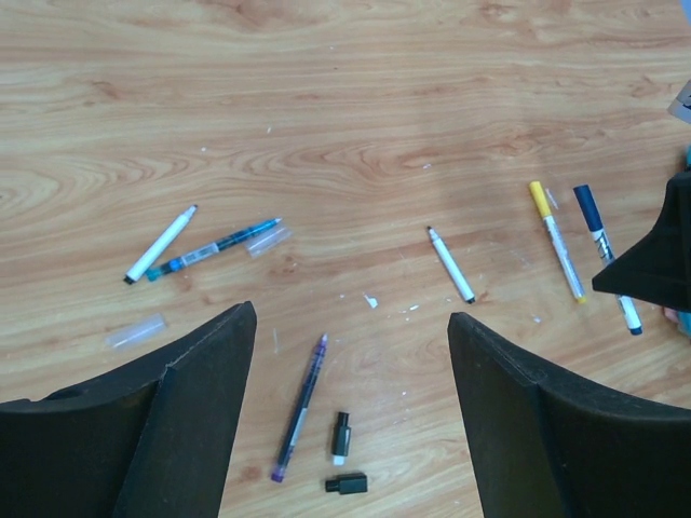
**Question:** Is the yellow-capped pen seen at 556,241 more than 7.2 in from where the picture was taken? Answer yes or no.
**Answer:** yes

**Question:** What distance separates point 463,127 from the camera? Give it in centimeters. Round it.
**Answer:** 47 cm or so.

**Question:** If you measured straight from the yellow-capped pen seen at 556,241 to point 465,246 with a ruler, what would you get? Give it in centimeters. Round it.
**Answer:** Best guess: 11 cm.

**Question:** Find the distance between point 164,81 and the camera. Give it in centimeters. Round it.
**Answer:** Point 164,81 sits about 39 cm away.

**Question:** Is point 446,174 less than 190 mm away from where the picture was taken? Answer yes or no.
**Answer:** no

